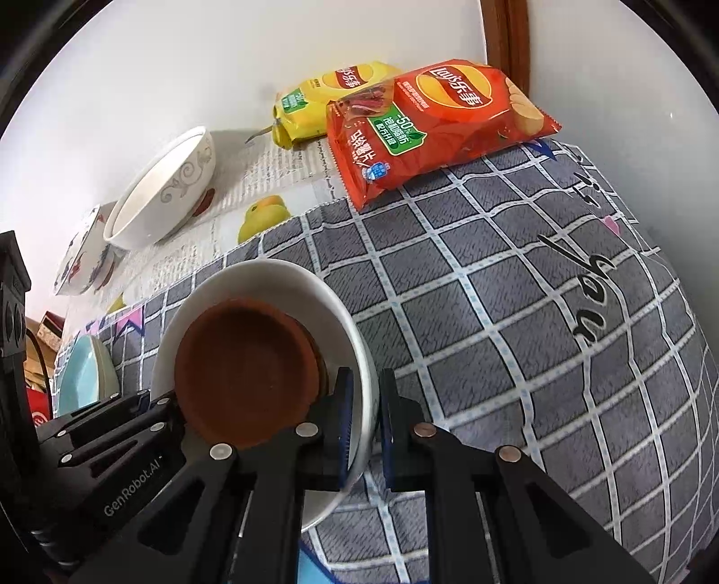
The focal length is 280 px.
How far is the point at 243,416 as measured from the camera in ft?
0.371

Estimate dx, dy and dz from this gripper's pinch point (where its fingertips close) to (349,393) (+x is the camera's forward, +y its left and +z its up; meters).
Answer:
(-0.033, 0.007, 0.005)

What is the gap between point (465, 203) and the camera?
0.188 metres

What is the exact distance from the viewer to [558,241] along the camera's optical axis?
0.149m

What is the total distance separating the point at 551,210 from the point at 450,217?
8.0cm

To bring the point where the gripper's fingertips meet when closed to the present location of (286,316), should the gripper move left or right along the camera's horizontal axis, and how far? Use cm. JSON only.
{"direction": "left", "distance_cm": 3.5}

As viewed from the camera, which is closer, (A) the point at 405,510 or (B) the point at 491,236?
(A) the point at 405,510

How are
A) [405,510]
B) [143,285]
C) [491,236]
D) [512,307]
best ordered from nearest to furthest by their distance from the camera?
[405,510]
[512,307]
[491,236]
[143,285]

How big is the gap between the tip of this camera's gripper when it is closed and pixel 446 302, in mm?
65

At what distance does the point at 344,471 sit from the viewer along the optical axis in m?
0.067

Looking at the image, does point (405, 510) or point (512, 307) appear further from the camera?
point (512, 307)

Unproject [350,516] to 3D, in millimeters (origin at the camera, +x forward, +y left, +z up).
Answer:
(118, 8, -113)

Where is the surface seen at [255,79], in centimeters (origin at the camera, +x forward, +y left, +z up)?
(27.0, 15.6, 32.1)

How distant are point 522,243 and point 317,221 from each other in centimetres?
15.2

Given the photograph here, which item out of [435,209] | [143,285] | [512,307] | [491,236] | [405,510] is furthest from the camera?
[143,285]

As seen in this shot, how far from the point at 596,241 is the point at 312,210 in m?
0.220

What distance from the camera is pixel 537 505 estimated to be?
0.047 metres

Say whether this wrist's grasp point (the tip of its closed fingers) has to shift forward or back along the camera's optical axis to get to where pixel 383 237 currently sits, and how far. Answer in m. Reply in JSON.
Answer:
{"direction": "forward", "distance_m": 0.060}

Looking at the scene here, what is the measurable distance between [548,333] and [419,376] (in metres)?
0.074

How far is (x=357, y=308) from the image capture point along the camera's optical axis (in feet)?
0.555

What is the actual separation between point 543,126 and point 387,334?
224 mm

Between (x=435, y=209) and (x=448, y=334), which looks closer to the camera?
(x=448, y=334)

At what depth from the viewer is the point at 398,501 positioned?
0.117 m

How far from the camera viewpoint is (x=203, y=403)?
110 mm

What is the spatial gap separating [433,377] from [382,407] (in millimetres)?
55

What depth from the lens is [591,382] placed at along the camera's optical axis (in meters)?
0.111

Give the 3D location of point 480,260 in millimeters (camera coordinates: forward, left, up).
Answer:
(160, -71, 28)
